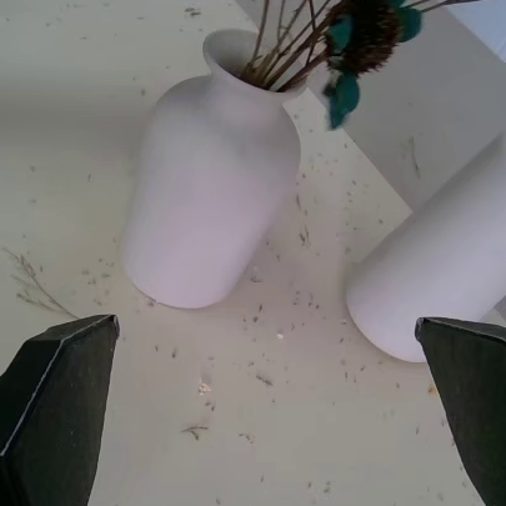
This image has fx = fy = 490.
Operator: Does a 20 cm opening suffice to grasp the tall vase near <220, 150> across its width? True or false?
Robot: true
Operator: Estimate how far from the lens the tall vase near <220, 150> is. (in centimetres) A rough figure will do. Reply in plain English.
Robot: 21 cm, roughly.
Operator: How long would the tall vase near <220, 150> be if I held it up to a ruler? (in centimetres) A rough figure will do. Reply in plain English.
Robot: Maybe 15 cm.
